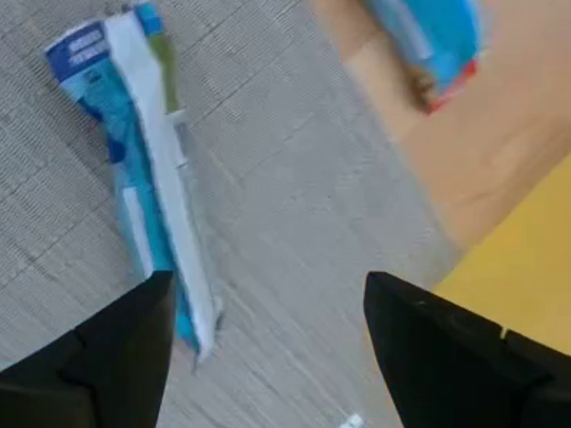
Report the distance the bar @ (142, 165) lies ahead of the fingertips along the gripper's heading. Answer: Approximately 59mm.
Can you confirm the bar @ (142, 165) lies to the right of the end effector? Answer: No
